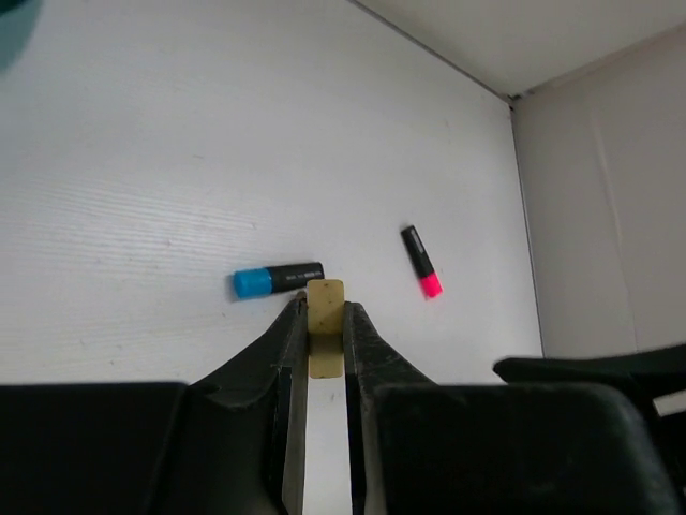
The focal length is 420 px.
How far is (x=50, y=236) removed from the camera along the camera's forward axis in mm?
299

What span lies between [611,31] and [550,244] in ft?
1.317

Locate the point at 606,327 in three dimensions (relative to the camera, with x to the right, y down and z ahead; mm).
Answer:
(513, 126, 819)

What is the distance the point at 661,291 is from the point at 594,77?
44.9 cm

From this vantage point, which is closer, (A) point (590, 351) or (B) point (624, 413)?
(B) point (624, 413)

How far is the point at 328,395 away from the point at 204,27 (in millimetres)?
395

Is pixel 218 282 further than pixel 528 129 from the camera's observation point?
No

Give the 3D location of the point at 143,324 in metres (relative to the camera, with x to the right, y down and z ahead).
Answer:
(-0.162, 0.049, 0.333)

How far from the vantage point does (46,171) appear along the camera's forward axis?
303 millimetres

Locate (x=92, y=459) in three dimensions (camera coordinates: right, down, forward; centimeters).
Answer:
(-1.9, 1.5, 3.1)

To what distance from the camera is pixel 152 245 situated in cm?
34.7

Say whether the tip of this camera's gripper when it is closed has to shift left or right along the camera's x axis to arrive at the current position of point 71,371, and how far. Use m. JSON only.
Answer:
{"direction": "left", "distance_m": 0.190}

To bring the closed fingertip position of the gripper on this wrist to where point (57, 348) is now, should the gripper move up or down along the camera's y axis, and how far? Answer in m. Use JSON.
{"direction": "down", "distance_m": 0.043}

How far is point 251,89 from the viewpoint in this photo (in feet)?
1.438

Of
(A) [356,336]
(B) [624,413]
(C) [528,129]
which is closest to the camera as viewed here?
(B) [624,413]

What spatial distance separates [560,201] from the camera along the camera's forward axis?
2.919ft

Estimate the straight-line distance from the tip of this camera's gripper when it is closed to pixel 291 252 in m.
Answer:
0.300

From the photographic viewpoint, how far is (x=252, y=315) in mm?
402

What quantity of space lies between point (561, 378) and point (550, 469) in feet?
0.695

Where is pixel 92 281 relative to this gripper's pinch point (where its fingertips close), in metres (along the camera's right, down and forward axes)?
(-0.185, -0.003, 0.164)

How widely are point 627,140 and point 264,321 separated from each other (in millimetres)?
797

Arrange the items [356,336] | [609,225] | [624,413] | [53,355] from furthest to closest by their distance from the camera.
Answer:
[609,225] → [53,355] → [356,336] → [624,413]

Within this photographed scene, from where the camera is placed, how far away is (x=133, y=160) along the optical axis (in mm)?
346

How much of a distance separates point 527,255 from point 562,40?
39.5 centimetres

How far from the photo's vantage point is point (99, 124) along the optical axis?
33.2cm

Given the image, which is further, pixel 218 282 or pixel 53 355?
pixel 218 282

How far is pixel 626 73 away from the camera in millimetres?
812
